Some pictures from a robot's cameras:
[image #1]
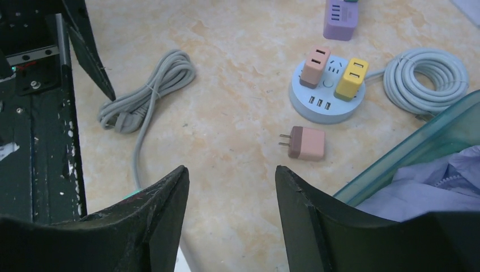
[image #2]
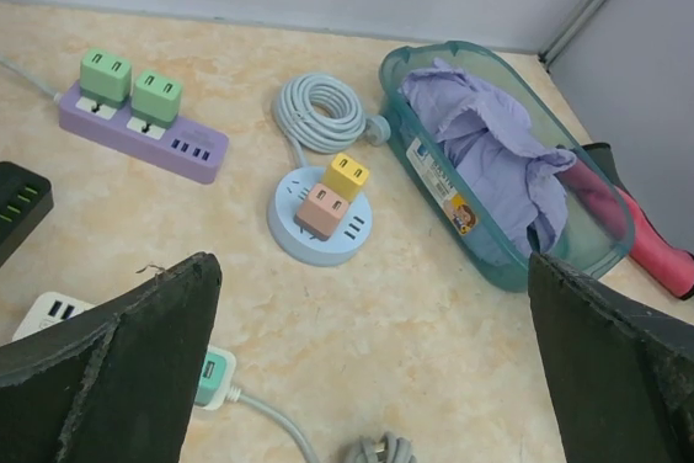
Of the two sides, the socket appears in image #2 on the left.
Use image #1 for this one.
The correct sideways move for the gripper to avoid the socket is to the left.
